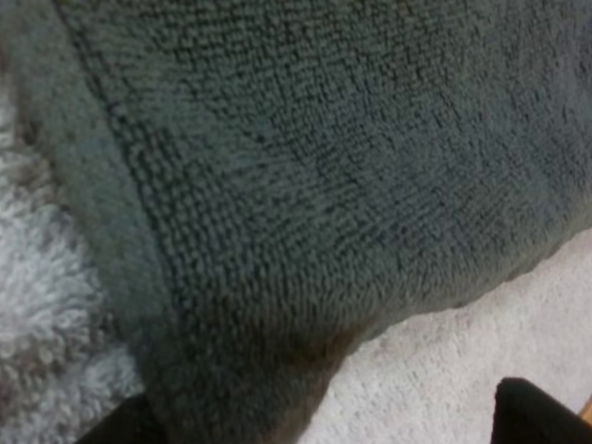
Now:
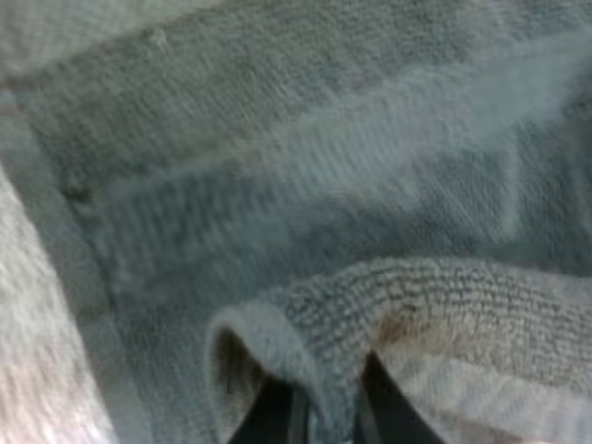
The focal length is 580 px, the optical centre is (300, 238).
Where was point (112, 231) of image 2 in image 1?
out of view
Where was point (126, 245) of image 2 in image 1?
out of view
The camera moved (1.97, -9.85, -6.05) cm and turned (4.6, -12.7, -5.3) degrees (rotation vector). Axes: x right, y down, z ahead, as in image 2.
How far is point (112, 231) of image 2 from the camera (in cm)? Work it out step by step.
In image 1: out of view, so can't triangulate
Estimated depth ≈ 12.0 cm
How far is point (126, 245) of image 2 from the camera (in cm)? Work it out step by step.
In image 1: out of view, so can't triangulate
Estimated depth ≈ 12.1 cm
